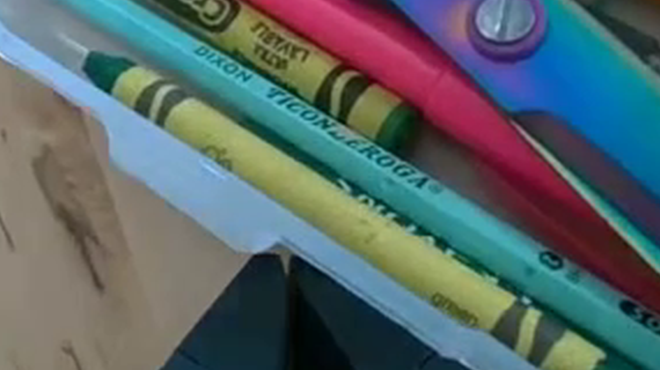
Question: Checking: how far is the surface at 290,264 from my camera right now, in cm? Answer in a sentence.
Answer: The picture puts the surface at 290,264 at a depth of 10.1 cm.

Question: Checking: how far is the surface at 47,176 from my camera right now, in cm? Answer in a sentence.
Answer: The picture puts the surface at 47,176 at a depth of 14.8 cm.

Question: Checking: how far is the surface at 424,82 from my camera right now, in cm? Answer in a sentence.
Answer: The picture puts the surface at 424,82 at a depth of 12.8 cm.

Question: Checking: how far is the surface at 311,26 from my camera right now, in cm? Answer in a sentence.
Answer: The picture puts the surface at 311,26 at a depth of 13.6 cm.

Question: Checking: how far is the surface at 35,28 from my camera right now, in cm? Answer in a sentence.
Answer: The picture puts the surface at 35,28 at a depth of 15.2 cm.

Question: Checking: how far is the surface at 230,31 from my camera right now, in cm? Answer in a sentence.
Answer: The picture puts the surface at 230,31 at a depth of 14.2 cm.

